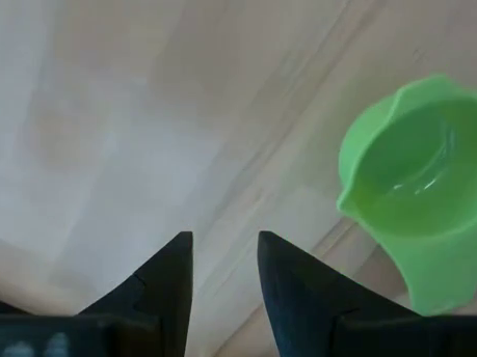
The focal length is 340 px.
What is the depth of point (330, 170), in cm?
16.8
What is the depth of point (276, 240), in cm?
9.8
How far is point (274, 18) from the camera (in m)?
0.137
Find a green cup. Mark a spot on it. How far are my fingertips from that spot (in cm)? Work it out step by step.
Where the fingertips would meet: at (229, 248), depth ≈ 11.0 cm
Green cup: at (430, 187), depth ≈ 15.8 cm
Forward = object depth - fingertip depth = 15.8 - 11.0 = 4.8 cm
Right of the fingertips ≈ 10.0 cm
Down from the fingertips ≈ -2.0 cm
Distance = √(forward² + right² + down²) = √(4.8² + 10.0² + (-2.0)²) = 11.3 cm
